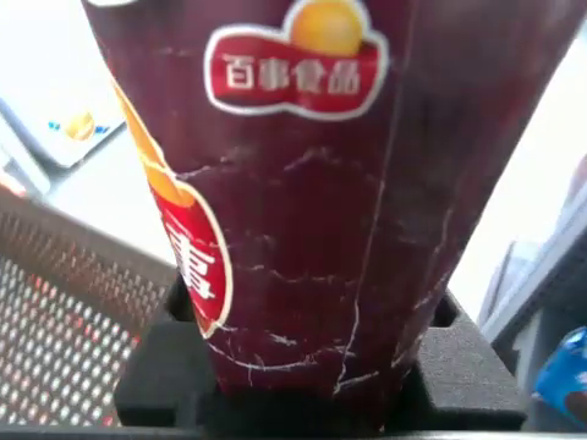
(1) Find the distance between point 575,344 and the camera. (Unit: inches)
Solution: 19.8
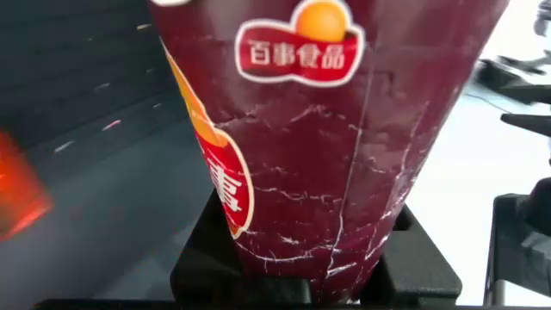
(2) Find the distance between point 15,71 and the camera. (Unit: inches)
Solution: 9.9
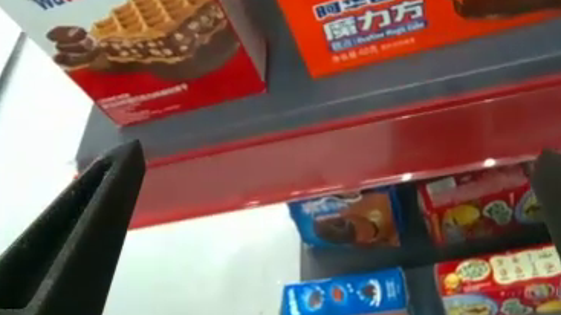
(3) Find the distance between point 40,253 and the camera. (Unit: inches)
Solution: 3.6
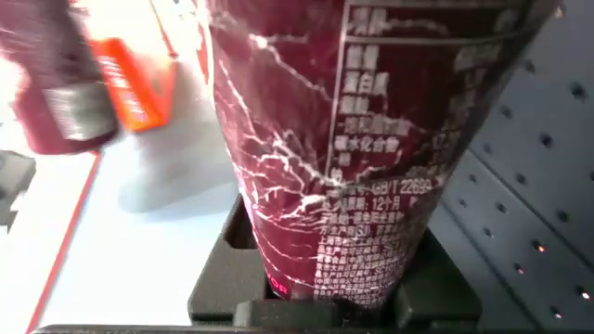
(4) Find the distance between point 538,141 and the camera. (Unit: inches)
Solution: 5.1
